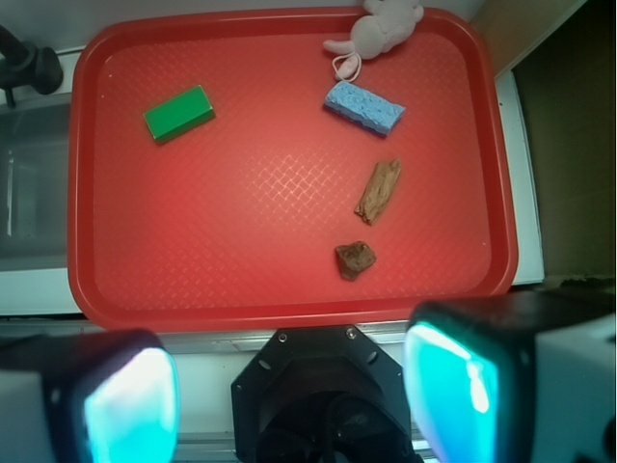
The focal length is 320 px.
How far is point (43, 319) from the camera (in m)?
0.290
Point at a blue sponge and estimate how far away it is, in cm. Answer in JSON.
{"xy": [363, 106], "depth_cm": 28.9}
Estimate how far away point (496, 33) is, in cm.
28.5
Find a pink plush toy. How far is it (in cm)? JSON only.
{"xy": [378, 29], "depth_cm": 28.5}
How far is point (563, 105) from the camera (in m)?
0.268
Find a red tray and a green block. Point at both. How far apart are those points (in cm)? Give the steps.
Red tray: pixel (289, 299), depth ≈ 29.2 cm
Green block: pixel (179, 112), depth ≈ 29.5 cm
Offset in the image plane ≈ 20.3 cm
Depth offset = 29.5 - 29.2 = 0.3 cm
Distance = √(offset in the image plane² + depth offset²) = √(20.3² + 0.3²) = 20.3 cm
